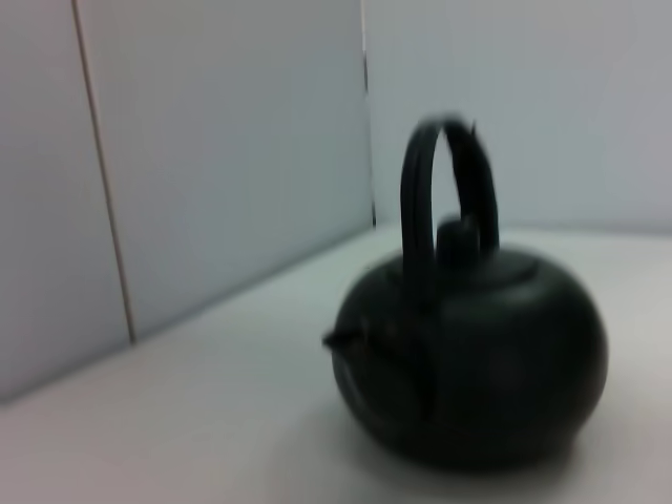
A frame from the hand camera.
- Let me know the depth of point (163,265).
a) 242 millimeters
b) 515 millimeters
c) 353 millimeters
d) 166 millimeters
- b)
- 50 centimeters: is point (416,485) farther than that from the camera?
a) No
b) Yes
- a)
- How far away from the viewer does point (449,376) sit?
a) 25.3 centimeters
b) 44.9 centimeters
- a)
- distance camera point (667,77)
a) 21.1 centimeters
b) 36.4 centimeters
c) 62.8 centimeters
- c)
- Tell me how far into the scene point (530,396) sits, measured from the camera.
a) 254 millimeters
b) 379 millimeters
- a)
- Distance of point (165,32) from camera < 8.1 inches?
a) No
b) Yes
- a)
